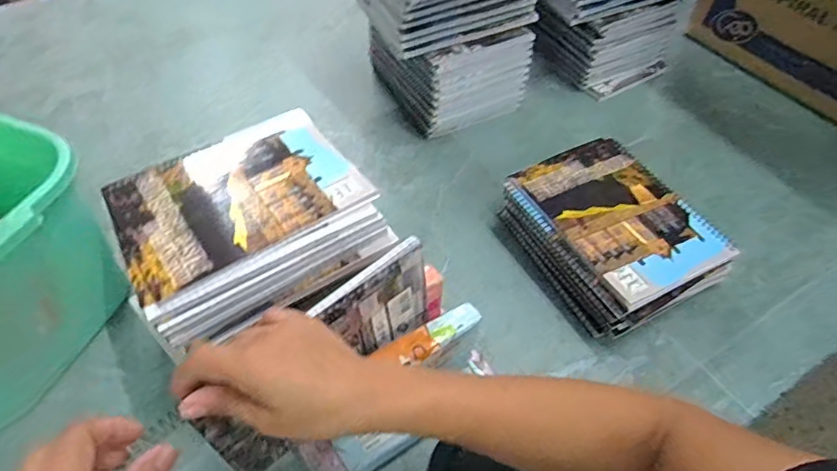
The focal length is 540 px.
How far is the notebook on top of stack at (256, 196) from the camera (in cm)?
47.6
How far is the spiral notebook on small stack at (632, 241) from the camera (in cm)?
58.8
